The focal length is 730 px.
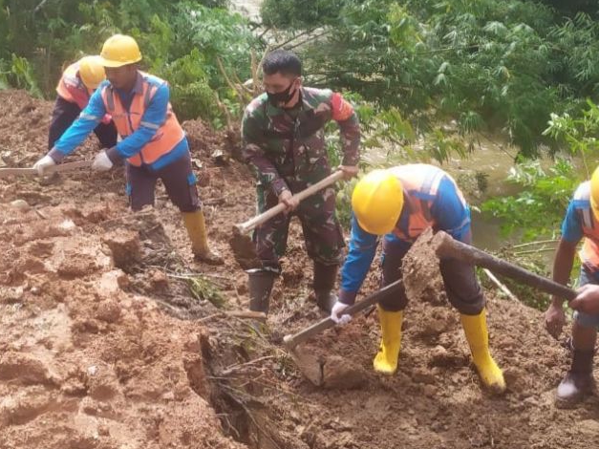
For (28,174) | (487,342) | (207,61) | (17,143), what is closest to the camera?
(487,342)

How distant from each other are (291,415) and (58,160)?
2459mm

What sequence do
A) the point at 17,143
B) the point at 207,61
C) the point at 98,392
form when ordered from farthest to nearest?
the point at 207,61 → the point at 17,143 → the point at 98,392

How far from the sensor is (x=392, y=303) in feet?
13.7

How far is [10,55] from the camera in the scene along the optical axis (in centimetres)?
1136

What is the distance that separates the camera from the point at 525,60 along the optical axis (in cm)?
1054

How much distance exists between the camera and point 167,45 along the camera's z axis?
946cm

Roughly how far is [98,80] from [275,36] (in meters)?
7.19

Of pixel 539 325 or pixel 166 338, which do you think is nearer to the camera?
pixel 166 338

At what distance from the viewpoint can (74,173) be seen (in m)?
6.61

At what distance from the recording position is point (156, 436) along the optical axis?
2757mm

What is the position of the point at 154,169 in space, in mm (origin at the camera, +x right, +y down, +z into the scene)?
(-985, -370, 5035)

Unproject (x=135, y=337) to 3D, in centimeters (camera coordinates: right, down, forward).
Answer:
(-73, 51, 326)

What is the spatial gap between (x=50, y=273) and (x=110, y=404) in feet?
3.80

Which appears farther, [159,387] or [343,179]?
[343,179]

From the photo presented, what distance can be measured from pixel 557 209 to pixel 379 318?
286cm

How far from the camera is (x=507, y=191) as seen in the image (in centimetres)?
1112

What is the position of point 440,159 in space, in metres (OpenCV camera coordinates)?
(1.72, -0.79, 8.83)

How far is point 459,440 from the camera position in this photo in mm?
3793

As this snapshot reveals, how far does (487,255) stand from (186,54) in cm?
733

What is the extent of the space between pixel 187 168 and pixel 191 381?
220 cm

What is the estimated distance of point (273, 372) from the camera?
399cm

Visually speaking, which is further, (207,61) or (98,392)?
(207,61)
